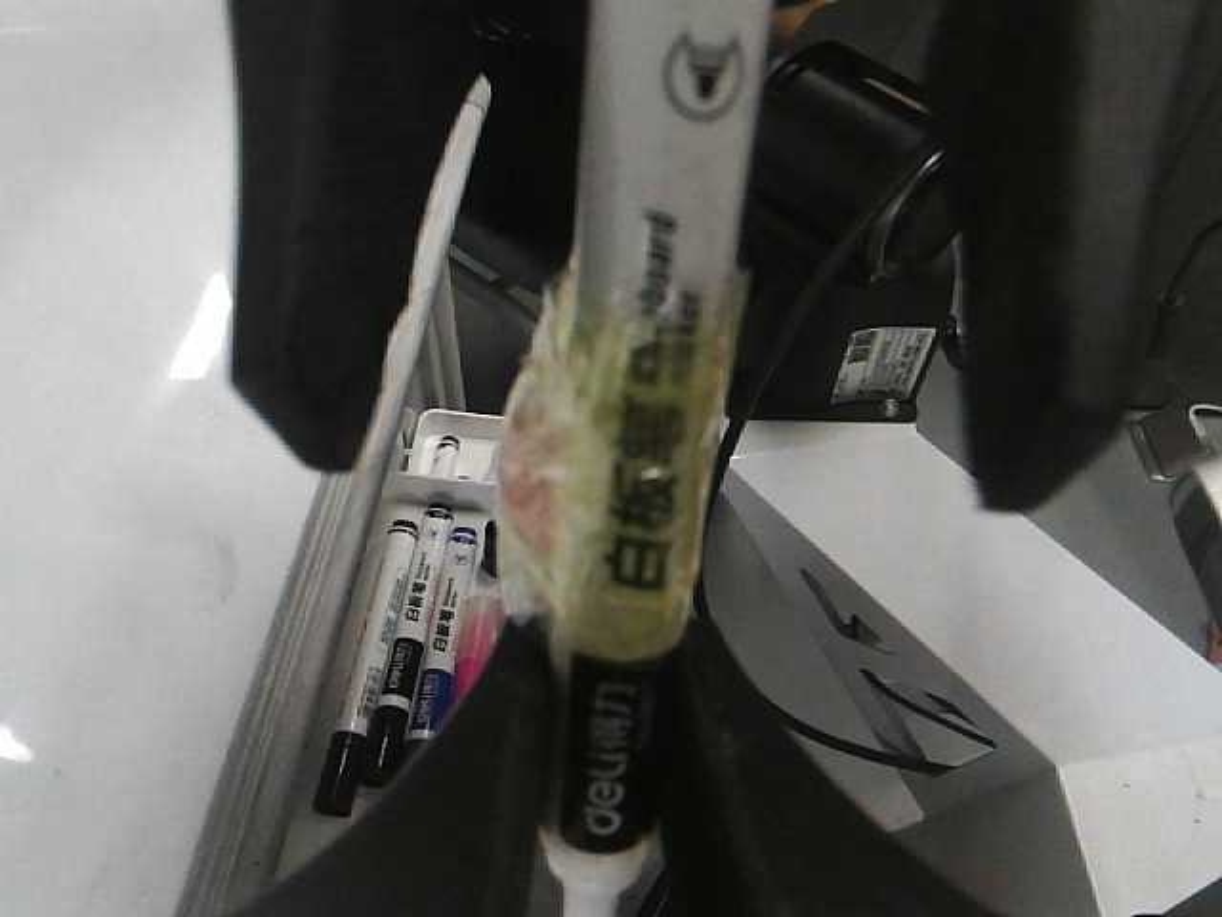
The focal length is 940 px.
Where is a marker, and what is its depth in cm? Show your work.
Location: (340, 768)
Edges: (329, 815), (405, 521)
Apparent size = sqrt((405 - 329)^2 + (815 - 521)^2) = 304 px
Physical size: about 14.0 cm
Distance from the camera = focal length * physical size / apparent size = 940 * 14.0 / 304 = 43.3 cm
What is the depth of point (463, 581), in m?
0.463
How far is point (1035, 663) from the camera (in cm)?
43.4
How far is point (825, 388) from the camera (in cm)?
44.8
